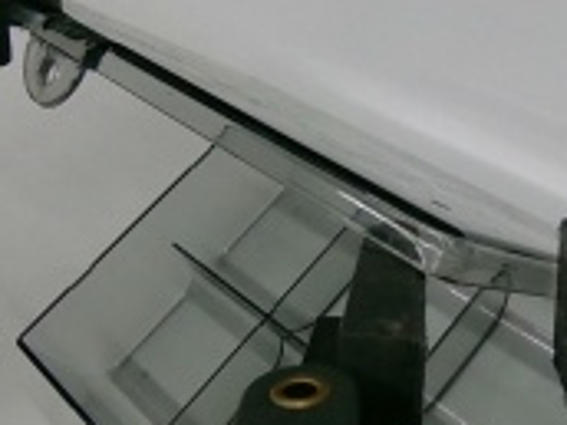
How much distance separates the camera from the point at (492, 103)? Round it.
Answer:
Somewhere near 30 cm.
Of the two, the point at (275, 354) and the point at (393, 54), which is closest to the camera?
Answer:
The nearer one is the point at (275, 354).
How far away does the point at (47, 57) sit from the point where this was shot? Round it.
Answer:
Estimated at 25 cm.
For this image, determine the depth of the point at (482, 314). Round it.
Answer:
Looks like 24 cm.
